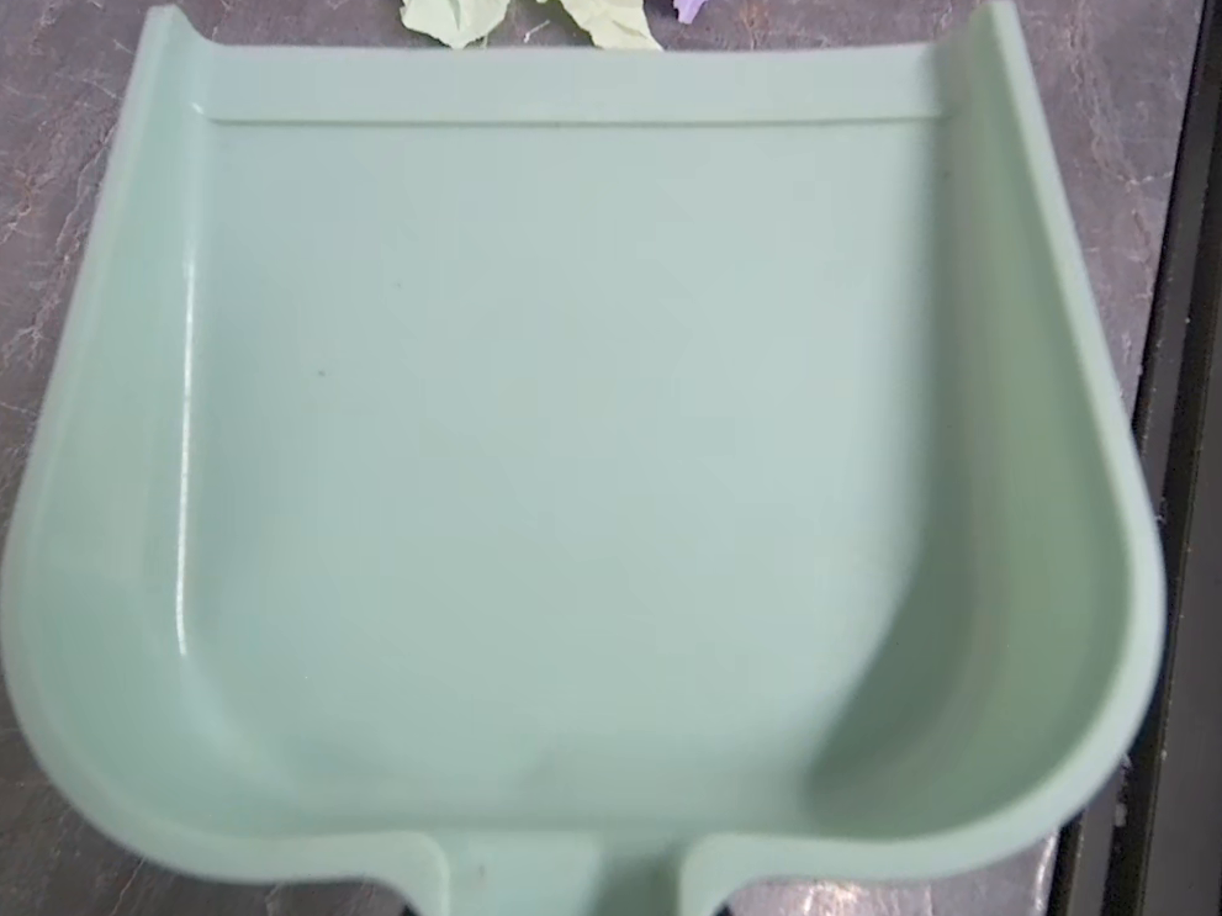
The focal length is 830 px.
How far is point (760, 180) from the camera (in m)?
0.140
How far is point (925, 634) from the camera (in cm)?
12.2
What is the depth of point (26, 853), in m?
0.191
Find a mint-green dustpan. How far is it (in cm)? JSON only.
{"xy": [572, 424], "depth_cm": 13.2}
